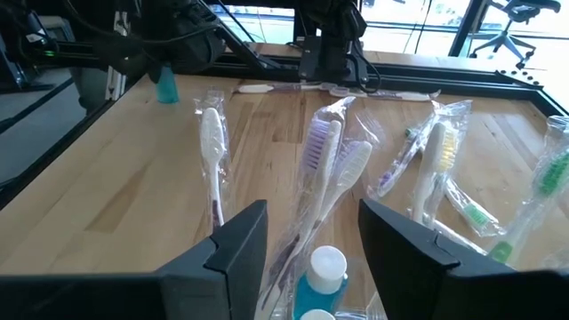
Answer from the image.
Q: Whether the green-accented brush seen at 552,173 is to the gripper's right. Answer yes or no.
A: Yes.
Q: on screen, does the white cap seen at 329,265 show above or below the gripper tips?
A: Below.
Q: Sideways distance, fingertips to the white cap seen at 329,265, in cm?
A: 1.3 centimetres right.
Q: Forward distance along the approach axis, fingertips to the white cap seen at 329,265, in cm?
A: 4.3 centimetres.
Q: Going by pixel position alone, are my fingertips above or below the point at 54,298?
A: Above.
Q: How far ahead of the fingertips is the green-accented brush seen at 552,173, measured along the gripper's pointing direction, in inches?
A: 1.8 inches.
